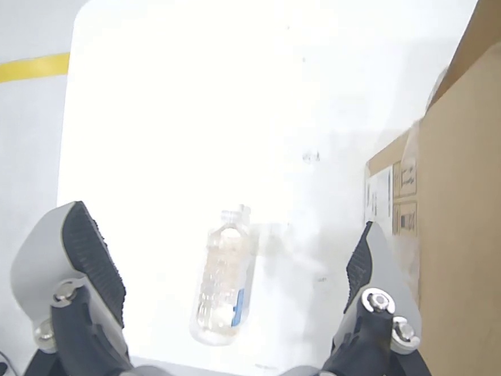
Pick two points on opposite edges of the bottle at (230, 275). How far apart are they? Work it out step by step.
Physical size ≈ 6.4 cm
Edges: (203, 270), (246, 279)
Apparent size = √((246 - 203)² + (279 - 270)²) = 44 px
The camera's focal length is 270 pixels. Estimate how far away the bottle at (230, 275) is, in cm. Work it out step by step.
Distance = focal length · physical size / apparent size = 270 · 6.4 / 44 = 39.3 cm
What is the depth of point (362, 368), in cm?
6.8
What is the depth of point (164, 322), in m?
0.41
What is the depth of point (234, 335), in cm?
38.7
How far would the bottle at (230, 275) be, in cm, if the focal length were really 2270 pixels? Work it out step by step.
Distance = focal length · physical size / apparent size = 2270 · 6.4 / 44 = 330.2 cm
